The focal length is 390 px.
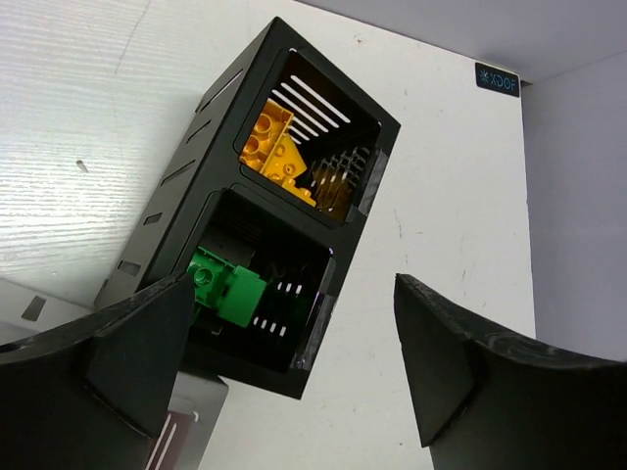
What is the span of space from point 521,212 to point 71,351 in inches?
24.62

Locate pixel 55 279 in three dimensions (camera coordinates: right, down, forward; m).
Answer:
(-0.173, 0.028, 0.263)

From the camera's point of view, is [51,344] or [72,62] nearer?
[51,344]

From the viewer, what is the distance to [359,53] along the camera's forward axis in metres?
0.413

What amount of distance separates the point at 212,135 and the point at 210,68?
0.161 m

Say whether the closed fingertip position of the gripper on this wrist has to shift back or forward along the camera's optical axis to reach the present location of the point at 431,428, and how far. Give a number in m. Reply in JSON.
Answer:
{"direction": "back", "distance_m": 0.045}

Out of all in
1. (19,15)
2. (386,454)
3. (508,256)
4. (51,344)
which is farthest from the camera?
(508,256)

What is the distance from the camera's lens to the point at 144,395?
0.106 m

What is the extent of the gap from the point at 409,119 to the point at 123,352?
0.430 meters

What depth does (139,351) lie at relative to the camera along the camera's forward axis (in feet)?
0.335

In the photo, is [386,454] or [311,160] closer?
[311,160]

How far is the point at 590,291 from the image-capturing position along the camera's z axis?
0.570m

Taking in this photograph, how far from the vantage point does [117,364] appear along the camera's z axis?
0.090 meters

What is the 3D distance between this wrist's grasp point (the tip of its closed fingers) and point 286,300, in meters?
0.098

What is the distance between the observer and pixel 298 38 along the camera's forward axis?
218 millimetres

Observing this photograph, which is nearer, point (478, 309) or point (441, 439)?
point (441, 439)

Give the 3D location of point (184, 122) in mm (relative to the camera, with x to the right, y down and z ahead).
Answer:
(-99, -94, 313)

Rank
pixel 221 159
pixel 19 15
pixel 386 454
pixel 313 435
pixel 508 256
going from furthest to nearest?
pixel 508 256 > pixel 386 454 > pixel 313 435 > pixel 19 15 > pixel 221 159

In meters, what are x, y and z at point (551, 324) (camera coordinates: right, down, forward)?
(0.397, 0.139, 0.617)

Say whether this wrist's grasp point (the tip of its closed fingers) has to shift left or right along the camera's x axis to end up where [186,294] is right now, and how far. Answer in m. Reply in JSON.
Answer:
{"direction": "left", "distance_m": 0.038}

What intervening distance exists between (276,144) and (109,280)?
146 millimetres

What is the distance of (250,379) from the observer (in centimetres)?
19.8

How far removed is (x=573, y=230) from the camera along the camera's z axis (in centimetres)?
58.6

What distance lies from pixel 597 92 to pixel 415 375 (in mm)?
637

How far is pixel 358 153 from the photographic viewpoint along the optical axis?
26.0cm

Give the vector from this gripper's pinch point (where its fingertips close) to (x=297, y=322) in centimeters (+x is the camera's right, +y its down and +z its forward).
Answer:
(0.0, 3.2, 7.6)

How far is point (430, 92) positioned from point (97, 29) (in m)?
0.365
